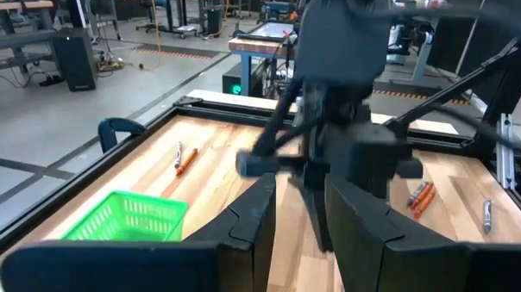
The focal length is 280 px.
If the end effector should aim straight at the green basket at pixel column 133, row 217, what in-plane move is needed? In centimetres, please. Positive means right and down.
(-20.7, 17.3)
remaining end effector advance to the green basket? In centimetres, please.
22.1
